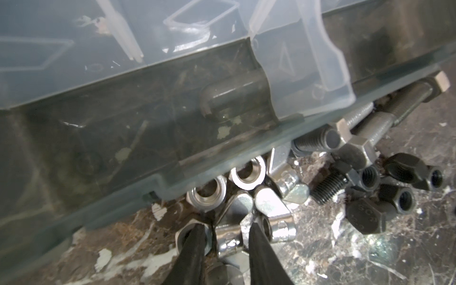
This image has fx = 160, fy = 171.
Prompt: Find the true width of the shiny wing nut at [279, 227]. Roughly is fine.
Response: 17 mm

Prompt: How far away does the shiny wing nut at [279, 227] sit from the point where this was shot?
A) 99 mm B) 55 mm
Response: A) 99 mm

